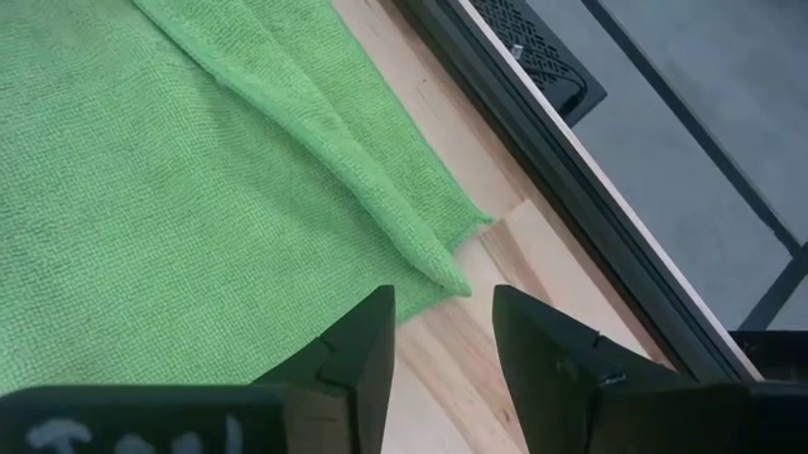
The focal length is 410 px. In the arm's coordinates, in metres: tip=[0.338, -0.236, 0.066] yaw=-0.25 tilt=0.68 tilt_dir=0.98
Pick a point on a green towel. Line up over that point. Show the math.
Green towel: at (231, 191)
Where the gripper would land: (383, 318)
Error right in the picture ≈ -0.071 m
Error up in the picture ≈ 0.054 m
Picture right, in the arm's axes = (cos(yaw), sin(yaw)) = (cos(-0.25), sin(-0.25)) = (0.969, -0.247)
Picture up, in the arm's axes = (-sin(yaw), cos(yaw)) = (0.247, 0.969)
Move = error right · picture right + error up · picture up = -0.071 · (0.969, -0.247) + 0.054 · (0.247, 0.969) = (-0.055, 0.070) m
Target = tip + move = (0.338, -0.236) + (-0.055, 0.070) = (0.283, -0.166) m
Distance to move = √((-0.055)² + 0.070²) = 0.089 m
Already lined up (within 0.02 m)? 0.089 ≥ 0.02, so no
